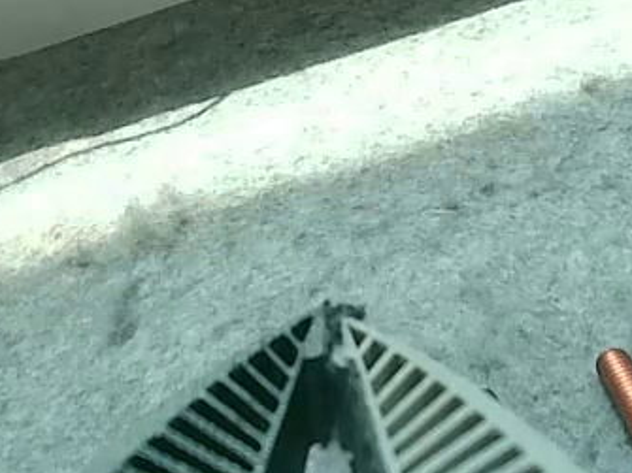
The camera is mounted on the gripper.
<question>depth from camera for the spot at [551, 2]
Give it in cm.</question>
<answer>Estimated at 35.5 centimetres.</answer>
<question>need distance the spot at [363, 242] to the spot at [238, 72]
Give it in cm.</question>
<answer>My estimate is 13.8 centimetres.</answer>
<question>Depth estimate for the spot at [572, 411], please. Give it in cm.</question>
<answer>Estimated at 22.2 centimetres.</answer>
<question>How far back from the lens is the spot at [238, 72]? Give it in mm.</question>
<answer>It's about 391 millimetres away.</answer>
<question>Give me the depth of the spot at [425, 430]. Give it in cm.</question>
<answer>10.4 centimetres, roughly.</answer>
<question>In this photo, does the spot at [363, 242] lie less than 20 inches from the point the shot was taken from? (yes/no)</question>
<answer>yes</answer>
